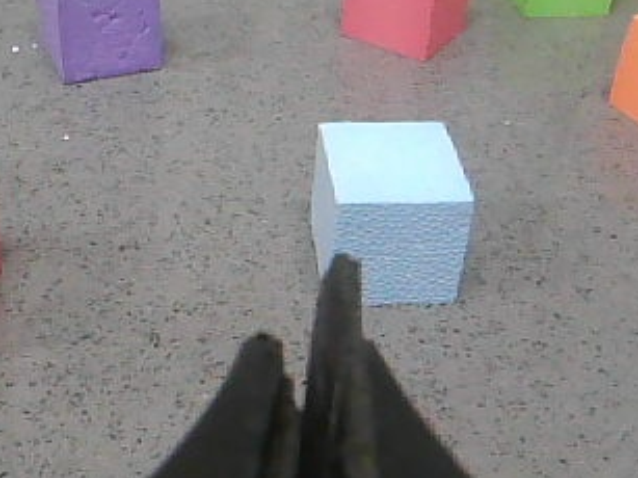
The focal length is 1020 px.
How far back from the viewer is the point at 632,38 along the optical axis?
0.570 metres

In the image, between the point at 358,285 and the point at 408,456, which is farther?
the point at 358,285

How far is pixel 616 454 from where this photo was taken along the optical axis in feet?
1.303

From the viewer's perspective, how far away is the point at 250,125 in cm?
55.6

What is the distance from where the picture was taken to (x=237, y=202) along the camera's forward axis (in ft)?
1.645

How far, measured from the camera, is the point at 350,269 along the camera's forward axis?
0.452 feet

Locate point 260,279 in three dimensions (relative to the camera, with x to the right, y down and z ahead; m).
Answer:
(-0.026, 0.018, 0.459)

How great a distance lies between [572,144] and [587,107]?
0.044 meters

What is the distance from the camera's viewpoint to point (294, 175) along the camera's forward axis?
1.716 feet

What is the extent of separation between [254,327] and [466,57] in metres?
0.276

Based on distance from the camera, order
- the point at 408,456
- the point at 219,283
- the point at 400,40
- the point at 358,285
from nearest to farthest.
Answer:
the point at 408,456, the point at 358,285, the point at 219,283, the point at 400,40

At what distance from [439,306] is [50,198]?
19.4 centimetres

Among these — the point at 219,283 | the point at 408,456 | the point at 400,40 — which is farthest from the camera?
the point at 400,40

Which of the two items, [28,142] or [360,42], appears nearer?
[28,142]

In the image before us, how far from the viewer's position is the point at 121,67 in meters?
0.584

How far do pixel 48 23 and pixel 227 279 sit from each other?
0.211 m

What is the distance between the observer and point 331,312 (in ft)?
0.408

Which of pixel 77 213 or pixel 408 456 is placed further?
pixel 77 213

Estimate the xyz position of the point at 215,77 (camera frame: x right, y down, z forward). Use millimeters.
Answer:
(-61, -94, 592)

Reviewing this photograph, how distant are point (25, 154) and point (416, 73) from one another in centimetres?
23.6

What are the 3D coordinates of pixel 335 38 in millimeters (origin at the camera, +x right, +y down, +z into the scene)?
(11, -127, 641)

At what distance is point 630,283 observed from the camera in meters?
0.475

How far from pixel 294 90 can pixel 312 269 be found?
15.7cm
